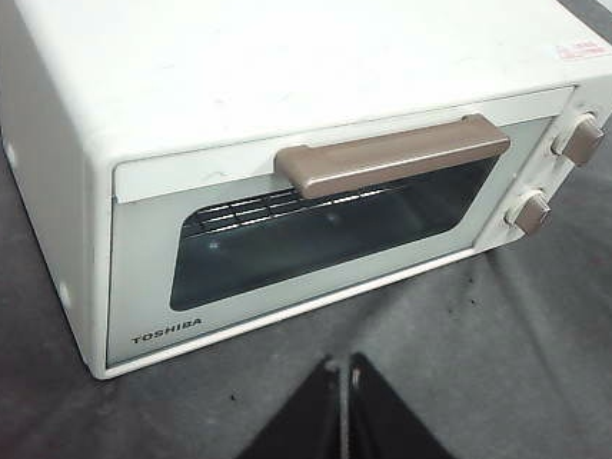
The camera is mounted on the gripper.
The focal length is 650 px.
what depth is the spot at 433,72 at
(in mm) Answer in JSON. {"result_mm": 355}
So how far is the spot at 579,7 from the oven near 308,117? (in mm) Answer in JSON. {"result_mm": 900}
What's the depth to the oven near 308,117? (in mm) Answer in JSON. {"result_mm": 302}
Judge whether the spot at 579,7 lies more than 400 millimeters away from the camera. Answer in JSON. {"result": true}
Quick one: depth of the spot at 574,302? (in mm) Answer in JSON. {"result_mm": 552}
